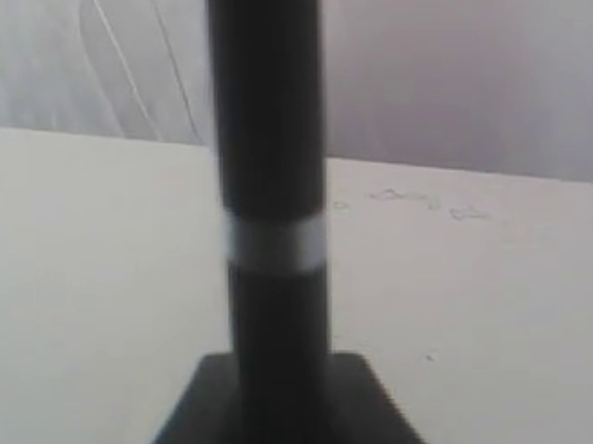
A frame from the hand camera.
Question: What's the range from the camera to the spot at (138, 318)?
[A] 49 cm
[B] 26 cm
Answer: [A] 49 cm

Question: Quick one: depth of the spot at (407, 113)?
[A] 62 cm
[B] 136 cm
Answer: [A] 62 cm

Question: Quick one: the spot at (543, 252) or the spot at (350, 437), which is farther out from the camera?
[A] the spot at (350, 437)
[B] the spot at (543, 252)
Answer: [B] the spot at (543, 252)

